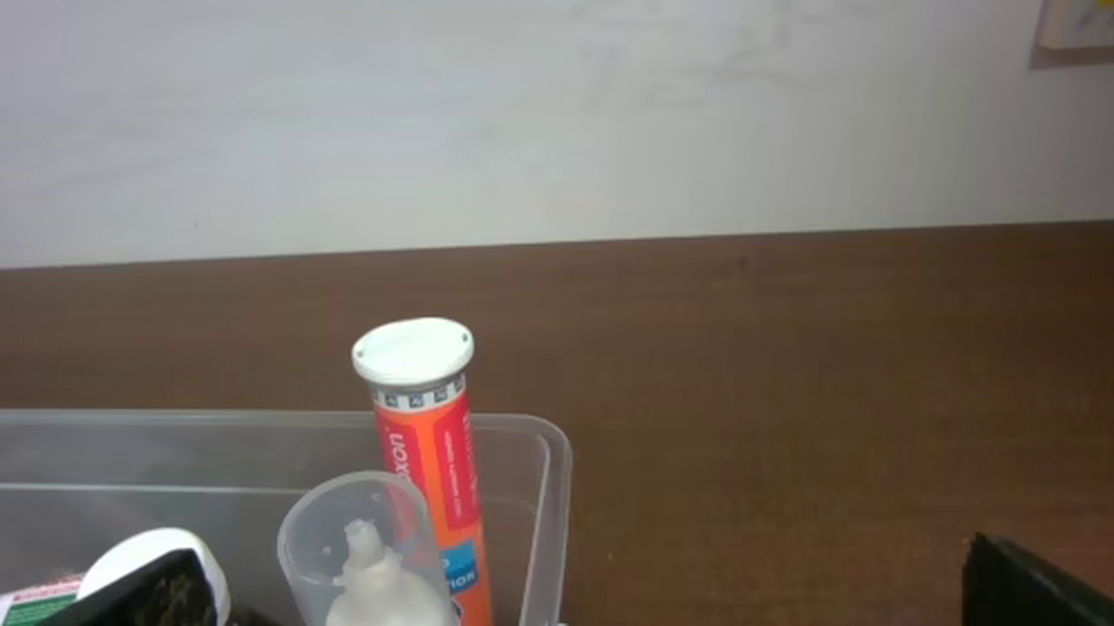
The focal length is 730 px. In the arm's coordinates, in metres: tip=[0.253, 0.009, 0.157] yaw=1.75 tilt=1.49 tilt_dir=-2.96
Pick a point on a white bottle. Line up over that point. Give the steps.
White bottle: at (385, 618)
Where the gripper would land: below the picture
Offset right in the picture ≈ -0.038 m
Offset up in the picture ≈ 0.035 m
Picture right, in the arm's axes = (cos(yaw), sin(yaw)) = (cos(1.75), sin(1.75)) = (-0.178, 0.984)
Picture up, in the arm's axes = (-sin(yaw), cos(yaw)) = (-0.984, -0.178)
Move = offset right × picture right + offset up × picture up = -0.038 × (-0.178, 0.984) + 0.035 × (-0.984, -0.178) = (-0.028, -0.044) m
Target = tip + move = (0.253, 0.009) + (-0.028, -0.044) = (0.225, -0.035) m
Distance to move = √((-0.028)² + (-0.044)²) = 0.052 m
Lined up before the move (within 0.02 m)? 0.052 ≥ 0.02, so no
